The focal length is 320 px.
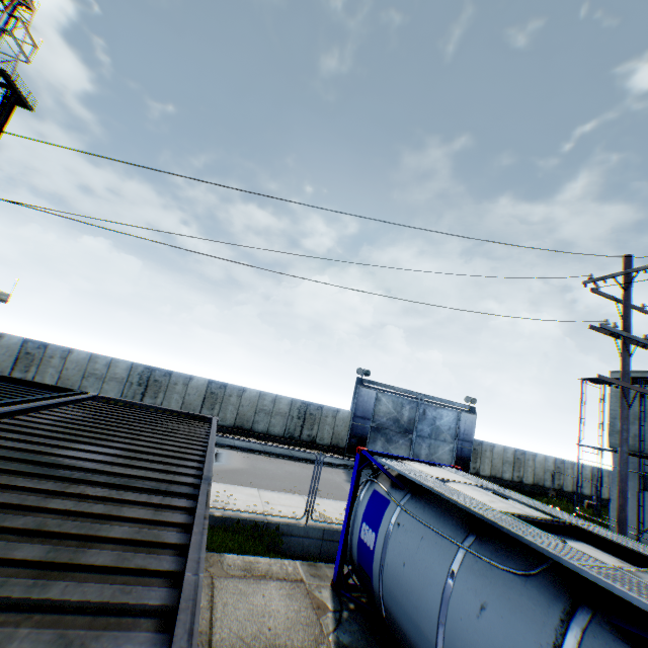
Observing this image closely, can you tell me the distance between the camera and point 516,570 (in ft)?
12.6

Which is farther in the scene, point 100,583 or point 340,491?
point 340,491

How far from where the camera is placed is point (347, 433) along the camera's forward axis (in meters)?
25.0

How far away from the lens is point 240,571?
7.02 meters

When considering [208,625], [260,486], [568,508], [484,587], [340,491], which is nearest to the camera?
[484,587]

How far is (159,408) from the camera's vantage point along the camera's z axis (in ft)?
22.8

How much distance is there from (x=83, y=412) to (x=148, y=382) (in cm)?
1816

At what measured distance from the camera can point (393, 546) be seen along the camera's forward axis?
566 cm

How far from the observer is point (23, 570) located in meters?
1.55

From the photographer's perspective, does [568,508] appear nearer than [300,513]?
No

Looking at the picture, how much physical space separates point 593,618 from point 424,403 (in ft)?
83.0

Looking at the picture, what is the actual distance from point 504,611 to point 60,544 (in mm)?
4436

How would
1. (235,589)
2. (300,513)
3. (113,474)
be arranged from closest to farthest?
(113,474) → (235,589) → (300,513)

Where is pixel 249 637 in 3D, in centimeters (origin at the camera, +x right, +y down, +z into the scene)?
(-121, 510, 528)

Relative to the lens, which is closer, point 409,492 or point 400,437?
point 409,492

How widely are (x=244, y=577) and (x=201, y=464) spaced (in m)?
4.72

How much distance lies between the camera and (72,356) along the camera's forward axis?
66.9 ft

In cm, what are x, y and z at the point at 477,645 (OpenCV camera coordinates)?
(177, 372, 375)

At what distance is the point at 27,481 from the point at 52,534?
0.85 m

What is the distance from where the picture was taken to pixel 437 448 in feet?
88.9

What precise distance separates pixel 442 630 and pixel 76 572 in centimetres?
471

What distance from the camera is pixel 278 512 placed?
10.8 metres

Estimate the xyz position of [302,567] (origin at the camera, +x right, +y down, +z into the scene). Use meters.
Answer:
(-0.52, 5.82, 7.75)
